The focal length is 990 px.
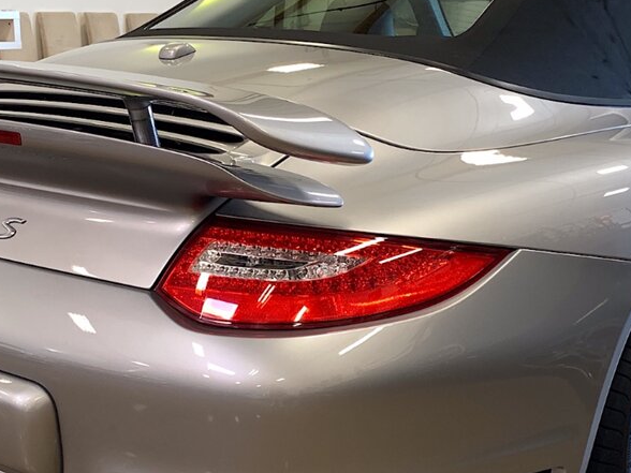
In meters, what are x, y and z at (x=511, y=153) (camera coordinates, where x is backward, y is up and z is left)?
(-1.46, 0.12, -0.29)

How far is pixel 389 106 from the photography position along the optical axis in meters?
1.50

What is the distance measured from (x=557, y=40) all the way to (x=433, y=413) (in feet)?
2.64

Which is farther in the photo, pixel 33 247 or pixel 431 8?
pixel 431 8

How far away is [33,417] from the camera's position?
1.27 meters

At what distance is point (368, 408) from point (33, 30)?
29.2 ft

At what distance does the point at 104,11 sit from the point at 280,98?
9212 millimetres

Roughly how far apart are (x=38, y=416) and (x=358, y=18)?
3.41 ft

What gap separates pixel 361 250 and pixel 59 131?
0.41 meters

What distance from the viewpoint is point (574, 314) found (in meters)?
1.38

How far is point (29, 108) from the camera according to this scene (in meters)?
1.59

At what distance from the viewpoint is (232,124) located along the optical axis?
1126 millimetres

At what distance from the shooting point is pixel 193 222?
1.25m

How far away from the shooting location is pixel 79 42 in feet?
31.4

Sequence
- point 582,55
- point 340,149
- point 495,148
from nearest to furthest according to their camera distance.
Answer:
point 340,149 → point 495,148 → point 582,55

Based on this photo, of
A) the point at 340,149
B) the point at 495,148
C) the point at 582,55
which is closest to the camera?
the point at 340,149

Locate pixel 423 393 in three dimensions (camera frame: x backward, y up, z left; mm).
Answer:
(-1236, -198, -136)

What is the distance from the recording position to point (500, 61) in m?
1.68

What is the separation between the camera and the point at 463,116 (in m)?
1.51

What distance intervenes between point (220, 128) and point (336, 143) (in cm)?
25

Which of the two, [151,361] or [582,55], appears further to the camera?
[582,55]

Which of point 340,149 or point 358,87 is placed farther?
point 358,87

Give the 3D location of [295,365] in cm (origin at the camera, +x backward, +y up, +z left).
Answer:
(-117, -15, 2)
